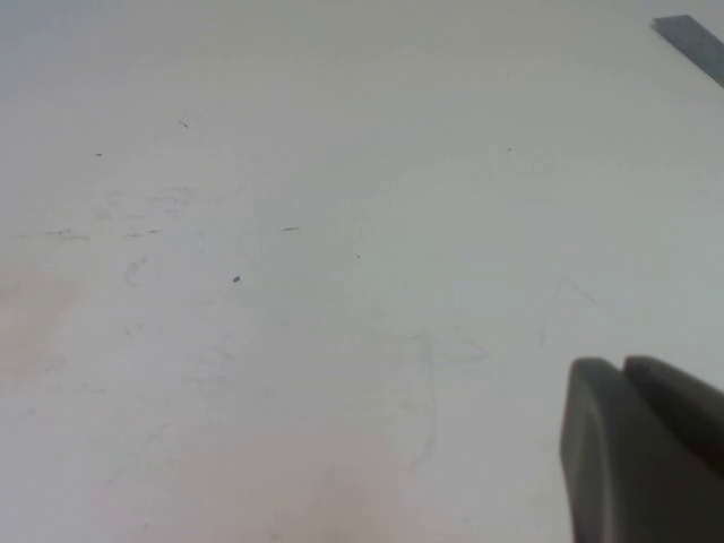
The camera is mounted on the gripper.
From the viewpoint of this shot, is point (37,121) under 30 cm away? -> No
Need the closer of point (482,457) and point (179,121) to the camera. -> Point (482,457)
Which one is closer up, point (518,422) or point (123,58)? -> Point (518,422)
Find the real distance, not the image one, between point (37,121) and point (660,72). -> 46.5 cm
What depth does the camera see point (209,424) at? -> 29.4 cm
How far does point (660,72) lie from the point of view of this shot? -> 51.6 cm
Estimate how far point (482,457) lies from point (123,58) in the physical scene. -> 48.3 cm
What's the distance between point (209,424) and point (179,121)? -> 28.6 cm
